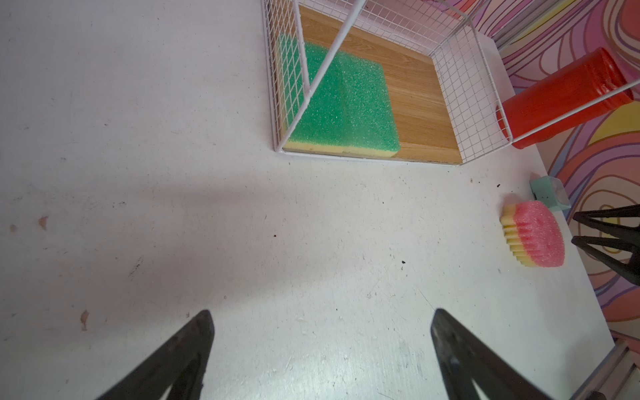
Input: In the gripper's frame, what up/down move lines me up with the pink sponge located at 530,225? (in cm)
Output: down 10.3 centimetres
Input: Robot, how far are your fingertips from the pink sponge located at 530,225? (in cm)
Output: 40.2 centimetres
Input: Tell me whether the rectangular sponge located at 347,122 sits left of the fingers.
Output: no
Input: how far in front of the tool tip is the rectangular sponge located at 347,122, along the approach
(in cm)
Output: 18.1 centimetres
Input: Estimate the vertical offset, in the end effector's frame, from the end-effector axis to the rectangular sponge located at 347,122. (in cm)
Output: up 4.7 centimetres
